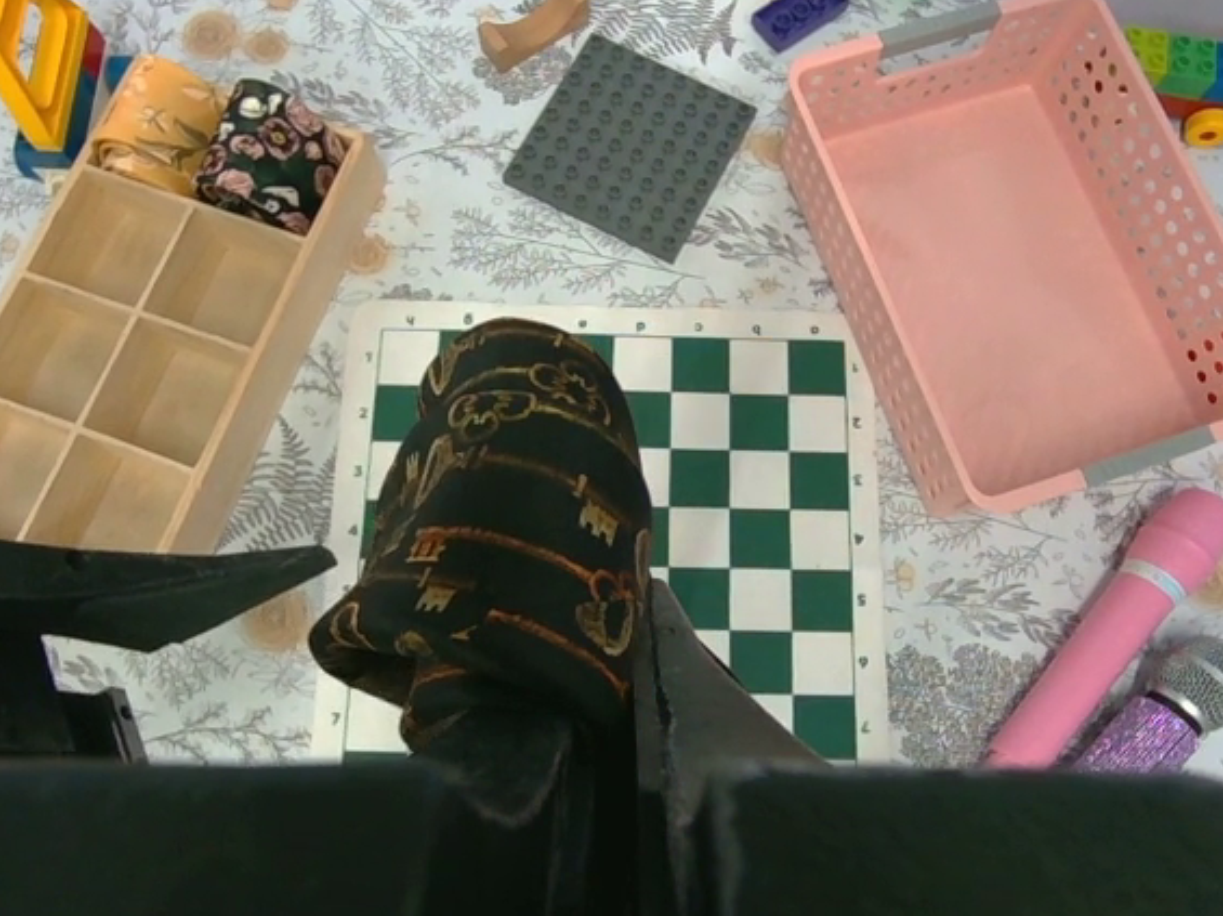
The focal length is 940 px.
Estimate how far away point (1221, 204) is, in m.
0.636
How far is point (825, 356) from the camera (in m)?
0.602
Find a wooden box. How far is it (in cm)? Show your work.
Position in the image: (91, 442)
Edges: (15, 271), (283, 398)
Span in pixels = √((283 − 15)² + (398 − 271)²) = 297 px
True span ≈ 16.8 cm
Distance = focal length × true span / span in pixels = 940 × 16.8 / 297 = 53.2 cm
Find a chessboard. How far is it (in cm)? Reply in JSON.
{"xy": [747, 386], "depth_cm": 59.6}
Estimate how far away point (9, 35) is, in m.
0.517
